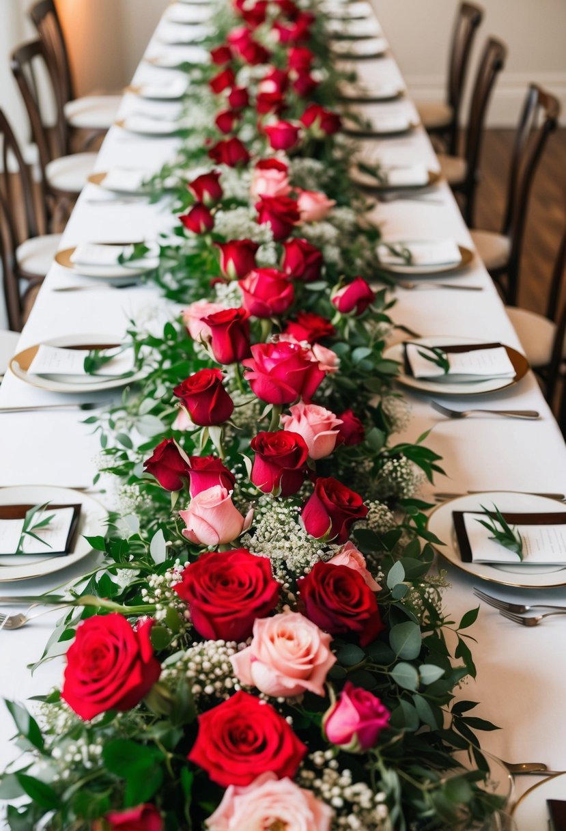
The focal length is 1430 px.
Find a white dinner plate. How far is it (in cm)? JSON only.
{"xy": [455, 387], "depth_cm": 239.1}
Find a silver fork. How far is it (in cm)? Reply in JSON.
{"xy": [489, 411], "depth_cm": 235.3}
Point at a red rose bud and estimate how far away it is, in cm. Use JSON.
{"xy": [246, 741], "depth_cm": 148.6}
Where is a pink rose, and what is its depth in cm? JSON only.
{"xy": [285, 657], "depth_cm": 154.0}
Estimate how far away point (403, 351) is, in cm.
249.7
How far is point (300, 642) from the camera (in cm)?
155.4
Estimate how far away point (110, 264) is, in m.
2.82
